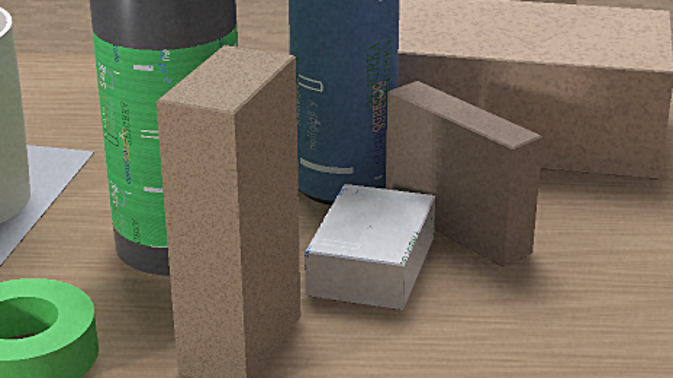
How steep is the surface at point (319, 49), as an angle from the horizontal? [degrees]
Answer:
~90 deg
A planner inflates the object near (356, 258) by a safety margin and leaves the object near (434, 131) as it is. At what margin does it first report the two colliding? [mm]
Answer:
~5 mm
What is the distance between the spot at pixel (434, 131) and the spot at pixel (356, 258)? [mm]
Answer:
~82 mm
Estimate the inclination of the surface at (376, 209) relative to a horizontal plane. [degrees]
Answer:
~0 deg
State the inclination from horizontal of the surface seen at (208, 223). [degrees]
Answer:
~90 deg
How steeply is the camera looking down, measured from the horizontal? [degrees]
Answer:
~28 deg
